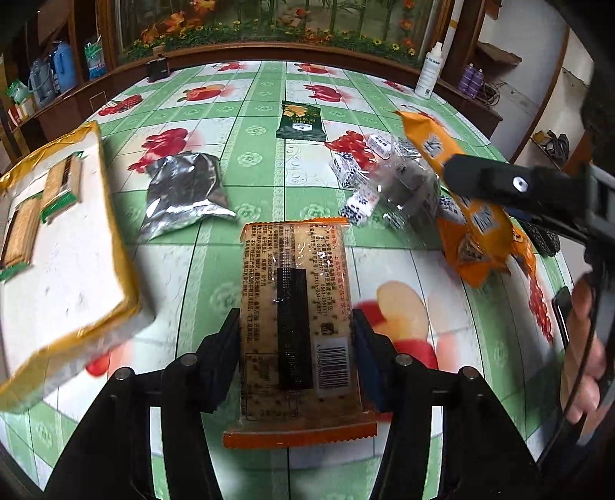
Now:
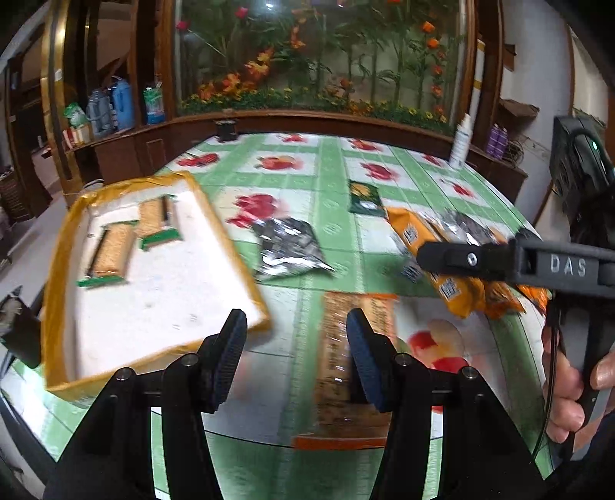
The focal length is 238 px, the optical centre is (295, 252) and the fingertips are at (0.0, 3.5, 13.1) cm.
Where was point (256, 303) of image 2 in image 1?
[119, 279]
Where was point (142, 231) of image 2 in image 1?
[44, 203]
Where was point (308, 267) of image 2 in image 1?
[197, 215]
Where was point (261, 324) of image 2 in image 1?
[125, 308]
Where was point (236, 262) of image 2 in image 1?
[111, 223]
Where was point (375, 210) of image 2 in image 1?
[311, 133]
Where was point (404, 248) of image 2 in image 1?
[345, 179]
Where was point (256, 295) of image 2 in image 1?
[121, 267]
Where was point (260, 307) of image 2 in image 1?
[122, 284]
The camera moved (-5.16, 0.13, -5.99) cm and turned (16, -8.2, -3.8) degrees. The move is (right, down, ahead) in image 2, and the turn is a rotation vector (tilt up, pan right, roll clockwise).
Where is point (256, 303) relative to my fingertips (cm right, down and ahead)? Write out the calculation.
Same point in image 1: (119, 279)
Lens distortion: too large to triangulate
Depth by eye ≈ 16.2 cm
Right of the camera ≈ -2.8 cm
Down from the camera ≈ 3.6 cm
From the fingertips = (right, down, depth) - fingertips = (-2.8, 3.6, 16.2) - (0.0, 3.5, 13.1) = (-2.8, 0.1, 3.1) cm
Between the fingers? no
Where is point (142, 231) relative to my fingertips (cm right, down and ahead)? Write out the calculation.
Same point in image 1: (44, 203)
Lens distortion: too large to triangulate
Depth by eye ≈ 23.4 cm
Right of the camera ≈ -17.9 cm
Down from the camera ≈ -2.4 cm
From the fingertips = (right, down, depth) - fingertips = (-17.9, -2.4, 23.4) - (0.0, 3.5, 13.1) = (-17.9, -5.9, 10.3) cm
Between the fingers? no
